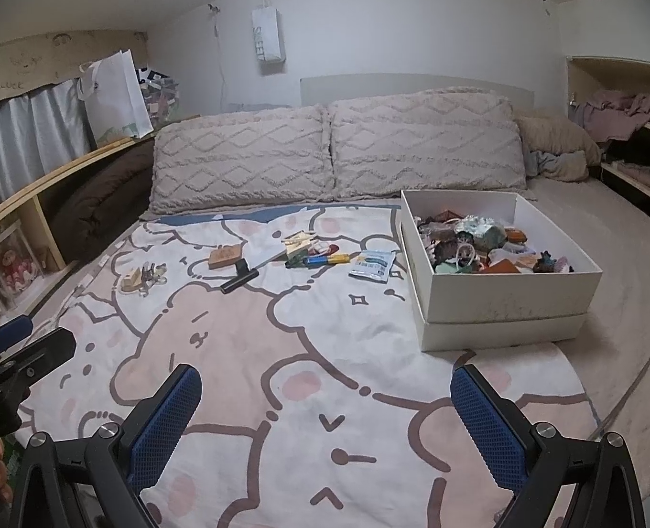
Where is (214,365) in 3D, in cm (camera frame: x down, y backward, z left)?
(13.6, -36.5, 15.1)

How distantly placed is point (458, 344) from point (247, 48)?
151.4cm

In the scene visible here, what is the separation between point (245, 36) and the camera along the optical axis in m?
1.09

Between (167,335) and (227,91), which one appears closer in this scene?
(167,335)

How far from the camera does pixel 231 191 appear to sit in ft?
2.96

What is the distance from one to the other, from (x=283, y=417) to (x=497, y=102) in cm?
112.1

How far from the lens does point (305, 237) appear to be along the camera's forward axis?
0.60m

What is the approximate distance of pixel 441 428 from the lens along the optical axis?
0.25 meters

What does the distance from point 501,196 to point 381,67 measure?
0.98 m

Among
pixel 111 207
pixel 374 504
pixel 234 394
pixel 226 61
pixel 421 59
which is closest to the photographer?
pixel 374 504

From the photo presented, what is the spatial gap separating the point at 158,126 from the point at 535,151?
1542 mm

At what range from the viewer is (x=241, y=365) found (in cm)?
36.3

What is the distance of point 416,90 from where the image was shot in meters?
1.17

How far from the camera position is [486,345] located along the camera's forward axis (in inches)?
13.33

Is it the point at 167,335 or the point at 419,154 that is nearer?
the point at 167,335

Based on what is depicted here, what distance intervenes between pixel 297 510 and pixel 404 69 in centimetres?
151.2

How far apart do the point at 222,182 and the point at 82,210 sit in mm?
468

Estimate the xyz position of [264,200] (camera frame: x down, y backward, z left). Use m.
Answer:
(-0.200, -0.903, 0.190)

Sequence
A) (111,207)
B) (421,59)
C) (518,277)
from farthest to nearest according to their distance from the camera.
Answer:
1. (421,59)
2. (111,207)
3. (518,277)

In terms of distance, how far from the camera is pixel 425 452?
8.95 inches

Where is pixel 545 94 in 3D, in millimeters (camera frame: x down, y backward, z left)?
(-901, -1010, -1125)

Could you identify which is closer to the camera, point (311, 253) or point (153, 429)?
point (153, 429)

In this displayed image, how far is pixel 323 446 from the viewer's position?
0.833ft
